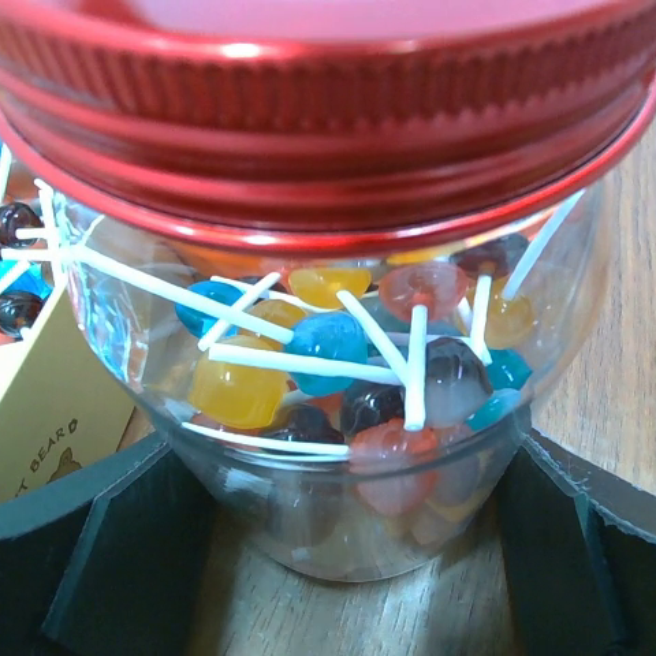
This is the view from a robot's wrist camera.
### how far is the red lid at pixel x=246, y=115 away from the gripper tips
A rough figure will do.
around 0.11m

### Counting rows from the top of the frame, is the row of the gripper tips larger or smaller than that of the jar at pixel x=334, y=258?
larger

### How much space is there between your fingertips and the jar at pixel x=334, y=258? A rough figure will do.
around 0.10m

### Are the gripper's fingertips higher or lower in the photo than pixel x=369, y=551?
higher

